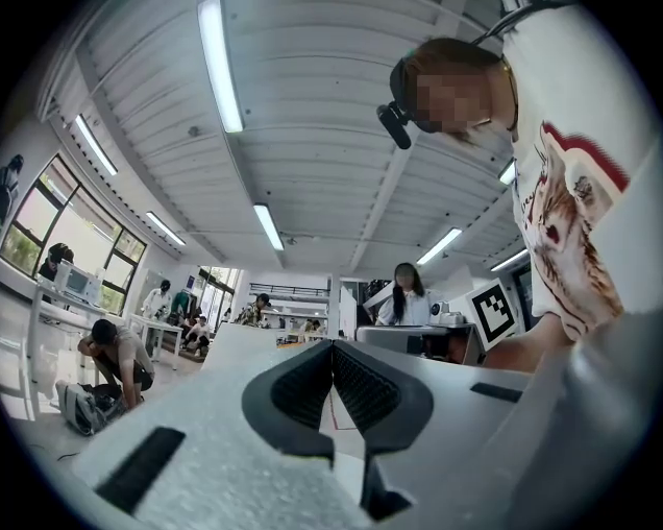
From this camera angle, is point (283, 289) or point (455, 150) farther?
point (283, 289)

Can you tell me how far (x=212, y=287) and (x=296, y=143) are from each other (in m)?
5.593

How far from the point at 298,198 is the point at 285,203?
26.1 centimetres

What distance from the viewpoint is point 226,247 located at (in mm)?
3620

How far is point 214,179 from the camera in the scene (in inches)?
72.99

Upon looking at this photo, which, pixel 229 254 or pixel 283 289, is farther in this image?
pixel 283 289

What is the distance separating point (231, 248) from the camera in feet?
12.013

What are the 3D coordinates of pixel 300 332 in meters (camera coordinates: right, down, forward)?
(-0.654, 1.440, 3.172)

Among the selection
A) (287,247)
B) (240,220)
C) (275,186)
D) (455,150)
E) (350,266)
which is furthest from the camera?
(350,266)

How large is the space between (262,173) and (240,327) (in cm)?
219.3

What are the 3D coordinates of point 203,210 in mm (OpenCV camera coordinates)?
(-2412, -1038, 2394)

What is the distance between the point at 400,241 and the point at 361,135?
226.3cm

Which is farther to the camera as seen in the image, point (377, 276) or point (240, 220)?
point (377, 276)

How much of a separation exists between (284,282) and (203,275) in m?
3.115

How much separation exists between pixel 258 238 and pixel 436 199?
3456 mm

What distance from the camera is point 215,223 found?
275.2 centimetres

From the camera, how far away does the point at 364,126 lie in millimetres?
1313

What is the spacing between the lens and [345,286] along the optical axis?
18.840 feet

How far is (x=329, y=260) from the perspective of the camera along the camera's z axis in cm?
402.3

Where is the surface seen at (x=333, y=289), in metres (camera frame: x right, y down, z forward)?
(0.040, 0.631, 3.996)

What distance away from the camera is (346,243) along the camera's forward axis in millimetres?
3321

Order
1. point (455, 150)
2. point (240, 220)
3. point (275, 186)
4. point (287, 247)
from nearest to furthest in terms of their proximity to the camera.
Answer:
point (455, 150) < point (275, 186) < point (240, 220) < point (287, 247)

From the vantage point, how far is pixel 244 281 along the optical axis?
4.638 m
